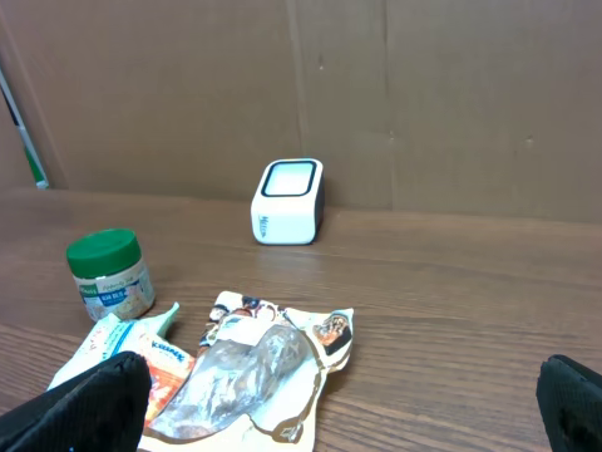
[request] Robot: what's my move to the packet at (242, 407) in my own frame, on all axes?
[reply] 7.7 cm to the left, 17.4 cm down, 14.2 cm forward
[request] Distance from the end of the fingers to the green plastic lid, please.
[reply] 38.9 cm
